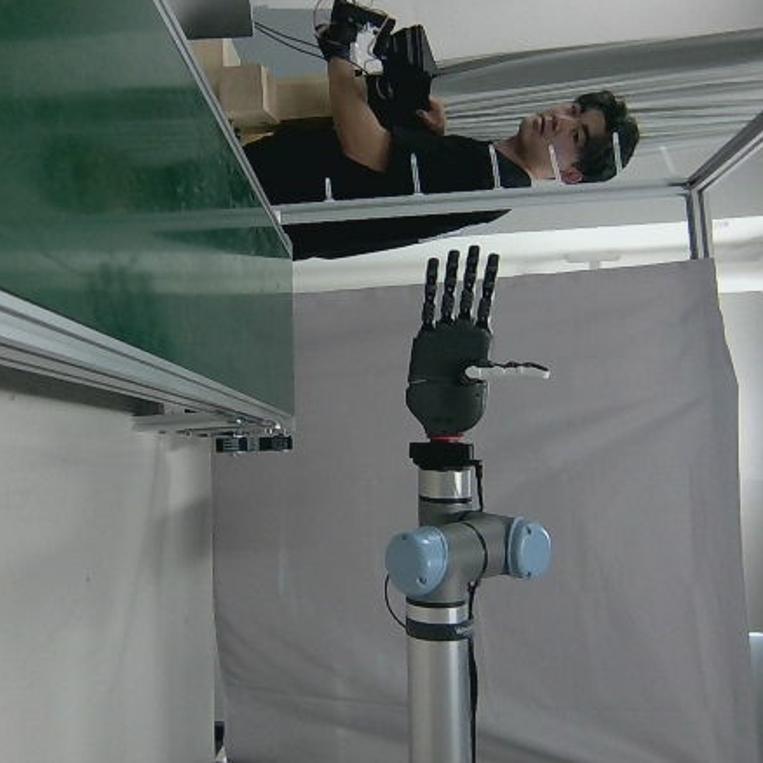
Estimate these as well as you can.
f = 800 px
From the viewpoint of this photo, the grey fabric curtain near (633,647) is 53.9 inches away.
